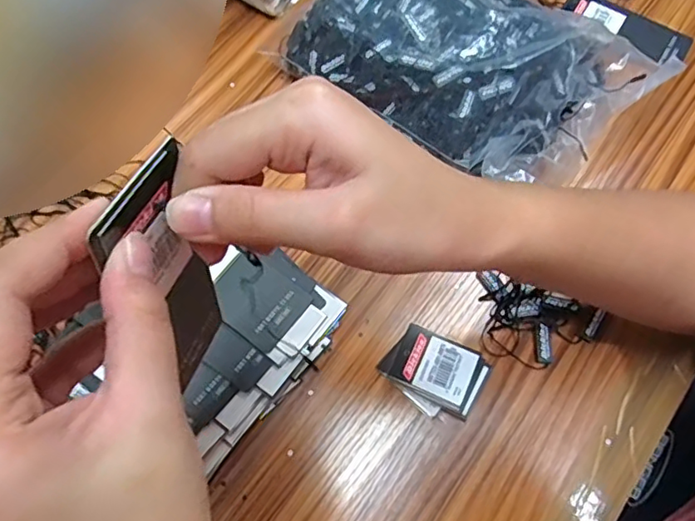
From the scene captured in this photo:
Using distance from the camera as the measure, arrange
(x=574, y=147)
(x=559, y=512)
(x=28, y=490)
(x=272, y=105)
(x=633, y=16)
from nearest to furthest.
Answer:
(x=28, y=490) < (x=272, y=105) < (x=559, y=512) < (x=574, y=147) < (x=633, y=16)

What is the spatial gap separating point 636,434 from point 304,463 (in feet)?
0.686

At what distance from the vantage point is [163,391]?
0.164 m

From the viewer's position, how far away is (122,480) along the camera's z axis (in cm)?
15.2

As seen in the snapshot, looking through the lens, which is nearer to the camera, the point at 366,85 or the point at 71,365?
the point at 71,365

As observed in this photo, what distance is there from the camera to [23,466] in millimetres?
137

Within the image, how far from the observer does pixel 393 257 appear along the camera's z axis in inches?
7.27

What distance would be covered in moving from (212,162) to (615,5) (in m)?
0.444

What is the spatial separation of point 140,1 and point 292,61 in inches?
5.77

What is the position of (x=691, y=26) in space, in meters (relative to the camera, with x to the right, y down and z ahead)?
(0.315, -0.214, 0.488)

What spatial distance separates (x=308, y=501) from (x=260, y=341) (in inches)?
4.01

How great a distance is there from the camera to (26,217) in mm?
435

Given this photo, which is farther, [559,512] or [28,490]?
[559,512]

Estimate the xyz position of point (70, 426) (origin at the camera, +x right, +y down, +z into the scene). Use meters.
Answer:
(-0.069, 0.042, 0.150)

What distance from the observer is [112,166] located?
20.50 inches

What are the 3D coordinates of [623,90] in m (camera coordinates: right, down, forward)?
(0.197, -0.122, 0.387)

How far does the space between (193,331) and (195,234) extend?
8.2 centimetres

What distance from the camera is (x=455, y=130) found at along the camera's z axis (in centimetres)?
40.2

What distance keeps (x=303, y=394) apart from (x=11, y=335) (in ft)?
0.802

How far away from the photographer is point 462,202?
0.197 metres

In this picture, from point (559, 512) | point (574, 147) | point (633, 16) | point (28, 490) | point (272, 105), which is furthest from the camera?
point (633, 16)

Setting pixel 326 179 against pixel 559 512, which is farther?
pixel 559 512

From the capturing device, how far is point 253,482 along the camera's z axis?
35.2 cm
